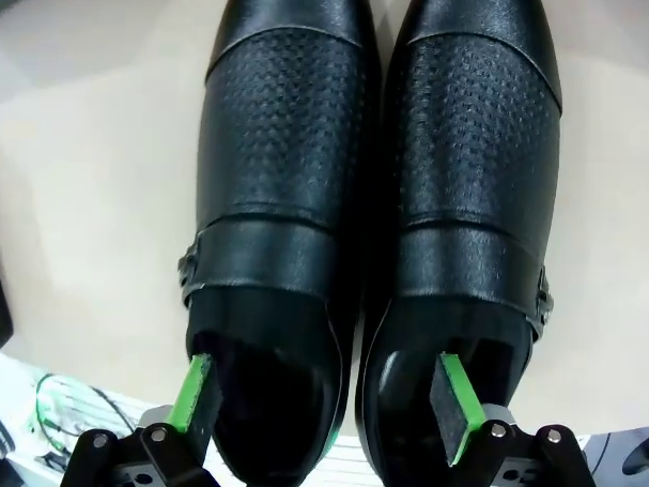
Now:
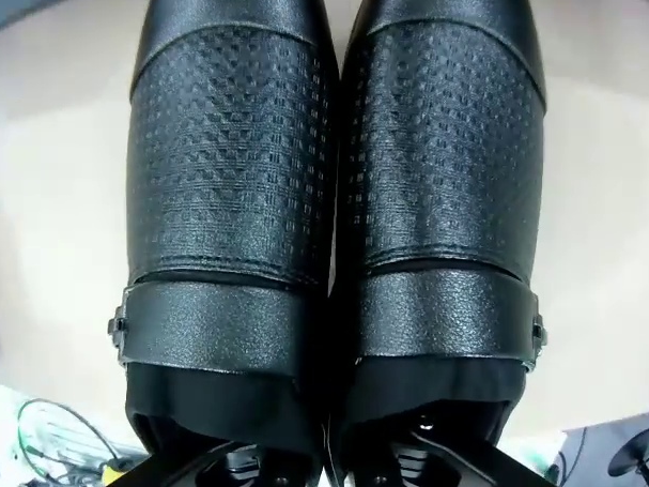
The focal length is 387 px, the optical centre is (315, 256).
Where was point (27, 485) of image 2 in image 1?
[43, 457]
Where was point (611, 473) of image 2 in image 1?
[625, 471]
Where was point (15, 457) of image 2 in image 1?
[32, 430]
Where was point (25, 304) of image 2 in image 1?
[44, 277]
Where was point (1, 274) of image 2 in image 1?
[20, 246]
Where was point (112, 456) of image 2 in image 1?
[131, 432]
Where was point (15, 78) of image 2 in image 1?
[38, 42]
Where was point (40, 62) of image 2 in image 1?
[64, 24]
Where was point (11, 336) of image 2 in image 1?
[29, 310]
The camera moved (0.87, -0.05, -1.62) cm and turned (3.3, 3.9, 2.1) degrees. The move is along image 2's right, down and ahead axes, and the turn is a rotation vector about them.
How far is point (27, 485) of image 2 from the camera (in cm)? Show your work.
Match in image 1: (43, 457)
Lens distortion: too large to triangulate
Depth by eye ≈ 54.6 cm
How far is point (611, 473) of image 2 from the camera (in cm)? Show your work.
Match in image 1: (625, 471)
Lens distortion: too large to triangulate
Depth by eye ≈ 140.5 cm
